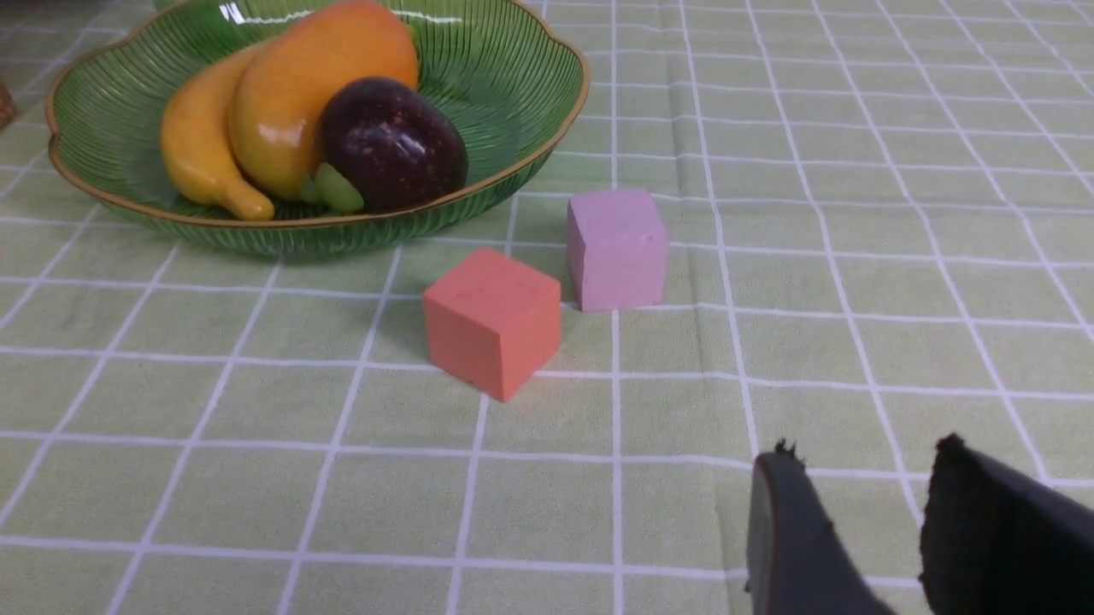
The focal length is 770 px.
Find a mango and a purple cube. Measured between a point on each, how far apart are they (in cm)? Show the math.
Mango: pixel (347, 43), depth ≈ 36.1 cm
Purple cube: pixel (617, 236), depth ≈ 29.8 cm
Difference in the image plane ≈ 15.4 cm
Depth difference = 36.1 - 29.8 = 6.3 cm
Total distance = √(difference in the image plane² + depth difference²) = √(15.4² + 6.3²) = 16.6 cm
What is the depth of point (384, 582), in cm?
23.2
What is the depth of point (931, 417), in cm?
28.2
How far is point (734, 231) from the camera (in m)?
0.361
